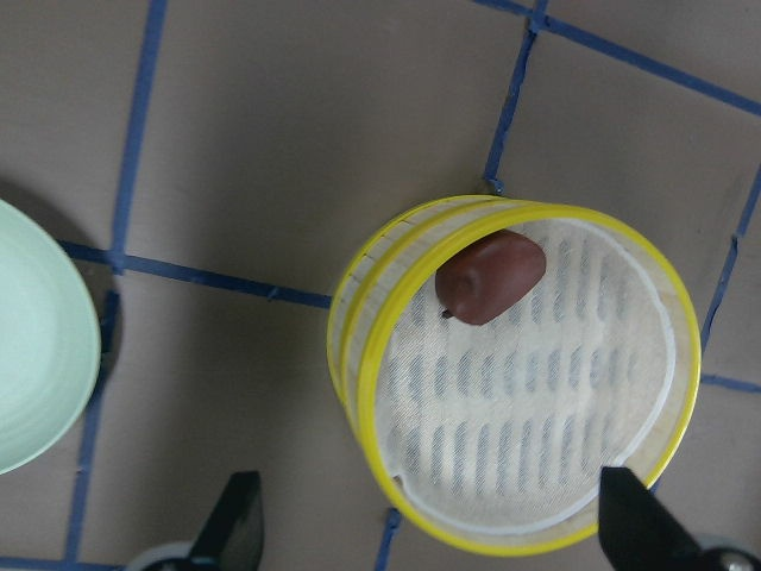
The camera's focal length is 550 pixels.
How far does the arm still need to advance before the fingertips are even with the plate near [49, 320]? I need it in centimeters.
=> 20.1 centimeters.
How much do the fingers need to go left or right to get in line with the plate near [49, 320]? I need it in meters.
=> It's 0.233 meters to the left.
